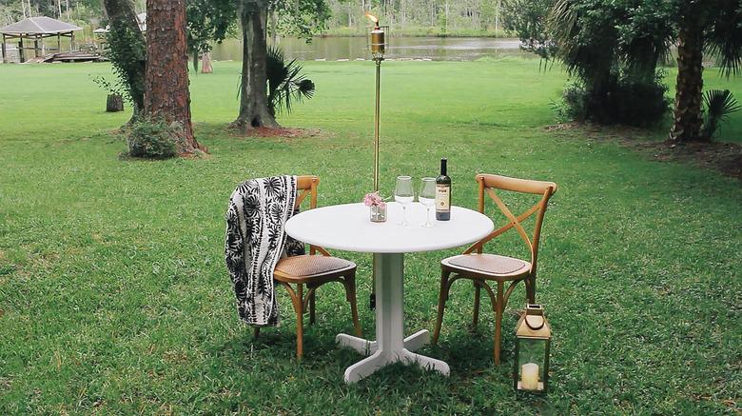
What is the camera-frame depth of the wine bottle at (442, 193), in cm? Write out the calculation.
Edge pixels: (444, 157), (442, 221)
Actual size across the view ~ 30.7 cm
Size in the image = sqrt((444 - 442)**2 + (221 - 157)**2) = 64 px
Focal length ~ 770 px
Distance from the camera = focal length * actual size / size in the image = 770 * 30.7 / 64 = 369.4 cm
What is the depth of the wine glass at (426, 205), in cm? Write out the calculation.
Edge pixels: (427, 177), (425, 226)
Actual size across the view ~ 23.9 cm
Size in the image = sqrt((427 - 425)**2 + (226 - 177)**2) = 49 px
Distance from the camera = focal length * actual size / size in the image = 770 * 23.9 / 49 = 375.6 cm
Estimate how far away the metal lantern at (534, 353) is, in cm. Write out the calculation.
Edge pixels: (534, 304), (531, 392)
Actual size across the view ~ 38.9 cm
Size in the image = sqrt((534 - 531)**2 + (392 - 304)**2) = 88 px
Distance from the camera = focal length * actual size / size in the image = 770 * 38.9 / 88 = 340.4 cm
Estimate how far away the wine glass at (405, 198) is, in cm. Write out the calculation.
Edge pixels: (404, 175), (404, 226)
Actual size across the view ~ 24.2 cm
Size in the image = 226 - 175 = 51 px
Distance from the camera = focal length * actual size / size in the image = 770 * 24.2 / 51 = 365.4 cm
